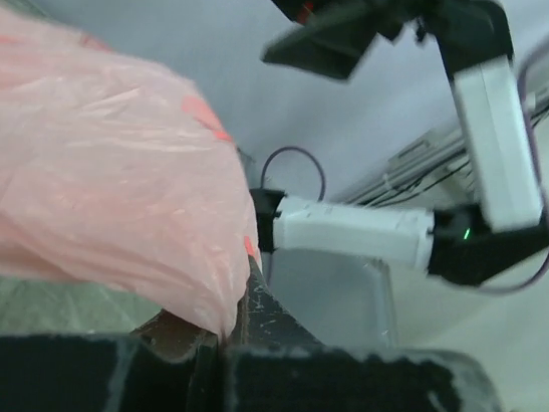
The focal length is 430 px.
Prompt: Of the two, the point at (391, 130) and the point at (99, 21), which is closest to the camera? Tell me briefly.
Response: The point at (99, 21).

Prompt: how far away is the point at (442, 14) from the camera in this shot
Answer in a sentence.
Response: It's 0.381 m away.

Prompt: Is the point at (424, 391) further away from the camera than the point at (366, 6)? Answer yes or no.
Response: no

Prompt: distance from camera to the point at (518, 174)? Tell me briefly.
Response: About 0.449 m from the camera.

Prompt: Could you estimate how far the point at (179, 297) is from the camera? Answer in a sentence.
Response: It's about 0.092 m away.

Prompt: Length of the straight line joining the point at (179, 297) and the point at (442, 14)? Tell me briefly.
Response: roughly 0.381 m

